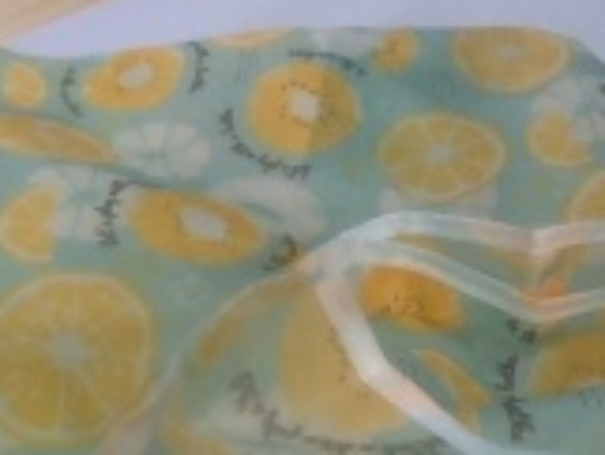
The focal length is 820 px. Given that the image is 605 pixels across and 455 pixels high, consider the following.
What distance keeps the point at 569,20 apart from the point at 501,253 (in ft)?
0.946

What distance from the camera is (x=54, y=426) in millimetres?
243

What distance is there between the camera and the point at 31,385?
0.246 metres

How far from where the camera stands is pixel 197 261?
11.26 inches

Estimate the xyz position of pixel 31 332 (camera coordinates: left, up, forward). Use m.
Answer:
(0.086, -0.033, 0.252)

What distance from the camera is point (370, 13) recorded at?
499 millimetres

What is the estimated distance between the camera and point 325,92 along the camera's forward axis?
13.68 inches

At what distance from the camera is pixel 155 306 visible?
0.269 meters

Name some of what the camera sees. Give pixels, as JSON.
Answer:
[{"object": "cloth", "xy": [373, 344]}]

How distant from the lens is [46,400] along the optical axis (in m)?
0.245

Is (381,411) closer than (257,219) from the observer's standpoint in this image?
Yes

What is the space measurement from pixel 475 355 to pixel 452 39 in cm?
15.2

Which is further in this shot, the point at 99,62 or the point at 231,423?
the point at 99,62

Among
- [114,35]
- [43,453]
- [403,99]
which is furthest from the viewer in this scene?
[114,35]

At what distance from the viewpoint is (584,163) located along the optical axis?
0.350 meters

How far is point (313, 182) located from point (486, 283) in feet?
0.256

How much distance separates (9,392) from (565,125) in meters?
0.250

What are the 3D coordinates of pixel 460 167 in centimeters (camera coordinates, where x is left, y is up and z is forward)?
(-6.4, 2.5, 34.4)
